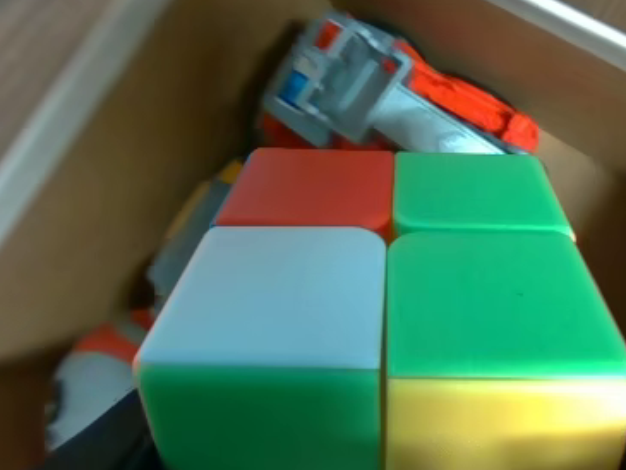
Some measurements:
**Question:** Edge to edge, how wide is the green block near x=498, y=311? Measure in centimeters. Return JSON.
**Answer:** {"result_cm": 2.5}

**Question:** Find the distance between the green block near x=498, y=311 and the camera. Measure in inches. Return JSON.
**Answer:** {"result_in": 2.5}

